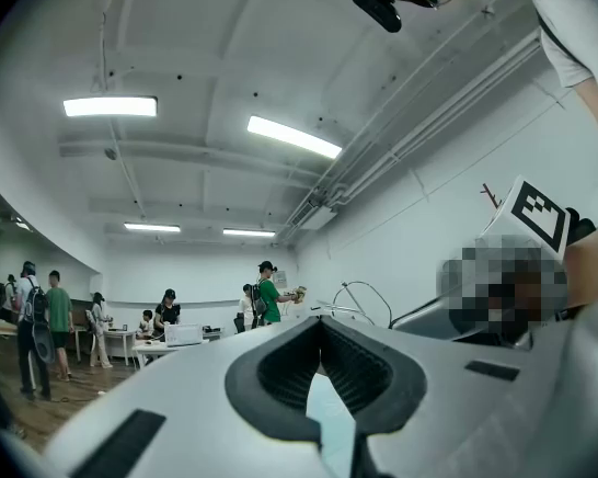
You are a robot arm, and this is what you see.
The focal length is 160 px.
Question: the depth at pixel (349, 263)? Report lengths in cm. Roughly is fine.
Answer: The depth is 350 cm.

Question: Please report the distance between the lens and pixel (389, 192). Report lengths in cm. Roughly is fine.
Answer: Around 274 cm.

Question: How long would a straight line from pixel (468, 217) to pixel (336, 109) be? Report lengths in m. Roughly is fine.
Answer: Just about 2.59 m.

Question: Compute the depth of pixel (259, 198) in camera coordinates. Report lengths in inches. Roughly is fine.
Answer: Depth: 147 in.

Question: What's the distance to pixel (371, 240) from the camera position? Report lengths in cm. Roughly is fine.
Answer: That's 305 cm.

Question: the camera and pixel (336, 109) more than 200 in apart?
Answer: No.

